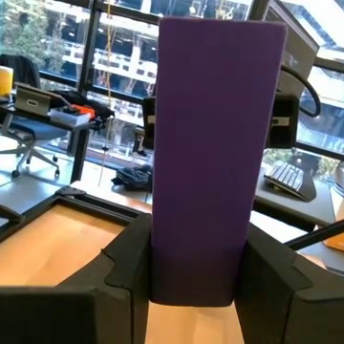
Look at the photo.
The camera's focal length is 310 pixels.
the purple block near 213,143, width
0.027 m.

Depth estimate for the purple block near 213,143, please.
0.075 m.

